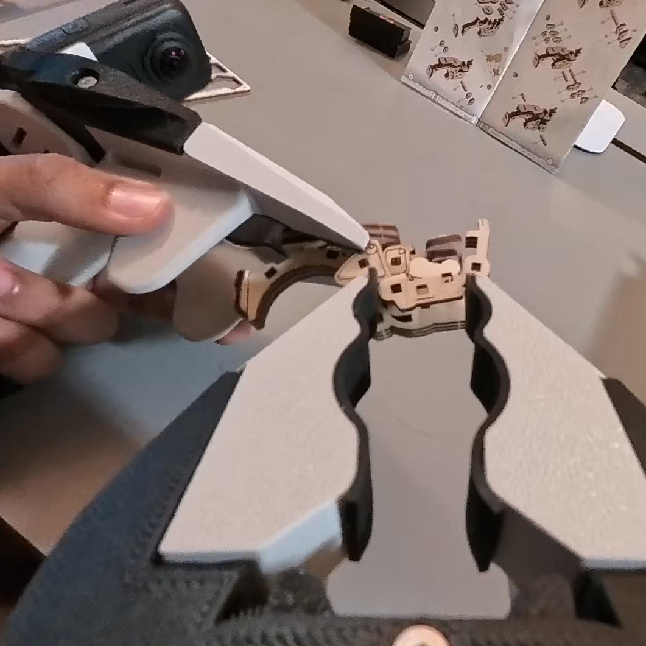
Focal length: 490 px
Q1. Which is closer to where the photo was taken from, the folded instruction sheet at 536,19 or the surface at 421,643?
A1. surface at 421,643

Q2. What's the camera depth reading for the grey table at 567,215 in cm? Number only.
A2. 38.1

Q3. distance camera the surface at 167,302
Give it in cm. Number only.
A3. 21.0

